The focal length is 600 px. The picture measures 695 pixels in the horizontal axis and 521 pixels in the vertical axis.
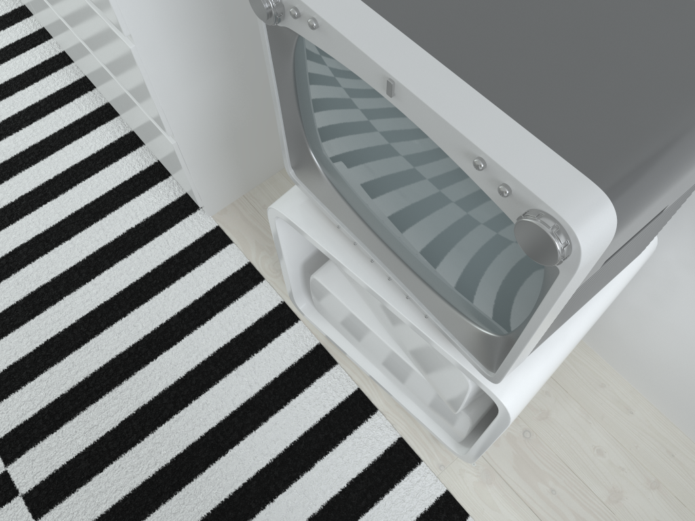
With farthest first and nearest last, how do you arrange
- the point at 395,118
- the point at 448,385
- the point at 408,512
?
the point at 408,512 > the point at 448,385 > the point at 395,118

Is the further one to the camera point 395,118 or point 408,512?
point 408,512

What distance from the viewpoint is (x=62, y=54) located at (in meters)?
1.70

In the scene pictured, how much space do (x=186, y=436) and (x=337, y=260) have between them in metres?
0.59

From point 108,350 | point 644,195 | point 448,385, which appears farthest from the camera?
point 108,350

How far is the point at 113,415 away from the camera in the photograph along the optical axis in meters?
1.22

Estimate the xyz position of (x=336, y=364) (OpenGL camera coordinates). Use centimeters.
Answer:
(-2, -22, -125)

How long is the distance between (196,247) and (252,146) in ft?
0.88

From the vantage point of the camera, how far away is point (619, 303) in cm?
109

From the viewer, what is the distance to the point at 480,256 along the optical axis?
58 cm

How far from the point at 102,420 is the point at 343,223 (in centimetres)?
73

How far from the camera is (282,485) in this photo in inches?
45.1

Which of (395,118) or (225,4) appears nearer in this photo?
(395,118)

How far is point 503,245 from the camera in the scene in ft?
1.79

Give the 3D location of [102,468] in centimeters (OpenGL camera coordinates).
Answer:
(-47, -40, -117)

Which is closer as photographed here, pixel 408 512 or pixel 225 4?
pixel 225 4

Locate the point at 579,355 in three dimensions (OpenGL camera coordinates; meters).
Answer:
(0.48, -0.20, -1.25)

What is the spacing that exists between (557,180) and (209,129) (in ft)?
3.02

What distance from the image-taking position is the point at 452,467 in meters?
1.16

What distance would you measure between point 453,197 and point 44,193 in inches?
49.1

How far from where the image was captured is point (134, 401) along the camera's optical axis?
1228 millimetres

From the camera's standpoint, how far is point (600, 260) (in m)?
0.50

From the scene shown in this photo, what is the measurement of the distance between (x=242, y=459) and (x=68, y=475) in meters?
0.34
